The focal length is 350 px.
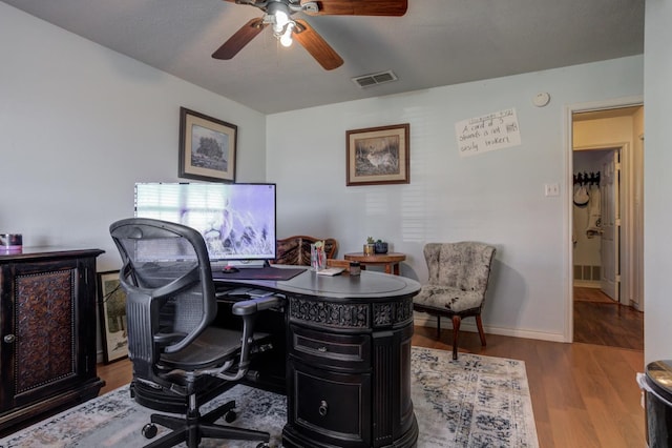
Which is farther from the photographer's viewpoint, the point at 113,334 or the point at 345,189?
the point at 345,189

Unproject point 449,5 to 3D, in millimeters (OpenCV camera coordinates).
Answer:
(715, -1368, 2184)

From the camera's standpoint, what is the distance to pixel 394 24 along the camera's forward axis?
94.2 inches

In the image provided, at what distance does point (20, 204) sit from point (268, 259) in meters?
1.66

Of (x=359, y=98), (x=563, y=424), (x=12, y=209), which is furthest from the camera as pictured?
(x=359, y=98)

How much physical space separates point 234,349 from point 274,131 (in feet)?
11.2

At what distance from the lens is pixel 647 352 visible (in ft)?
6.55

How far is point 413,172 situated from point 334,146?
1.00 meters

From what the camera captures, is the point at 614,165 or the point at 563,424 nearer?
the point at 563,424

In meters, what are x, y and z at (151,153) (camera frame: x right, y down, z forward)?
(-1.65, -0.63, 3.11)

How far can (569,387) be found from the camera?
2.26 m

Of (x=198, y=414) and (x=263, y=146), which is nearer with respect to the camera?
(x=198, y=414)

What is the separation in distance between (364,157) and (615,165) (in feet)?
11.5

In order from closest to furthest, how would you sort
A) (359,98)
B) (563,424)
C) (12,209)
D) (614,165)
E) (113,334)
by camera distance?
(563,424)
(12,209)
(113,334)
(359,98)
(614,165)

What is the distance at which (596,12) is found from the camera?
225 cm

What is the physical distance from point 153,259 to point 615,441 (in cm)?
234

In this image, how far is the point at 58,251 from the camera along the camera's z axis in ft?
6.63

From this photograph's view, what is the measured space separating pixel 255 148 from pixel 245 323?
3.19 meters

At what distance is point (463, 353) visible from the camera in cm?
285

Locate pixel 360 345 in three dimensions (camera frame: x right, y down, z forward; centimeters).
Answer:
(10, 51, 147)

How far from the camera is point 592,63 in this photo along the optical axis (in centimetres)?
299

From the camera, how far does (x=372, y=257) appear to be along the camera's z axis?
3.28 metres

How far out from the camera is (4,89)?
2211 mm
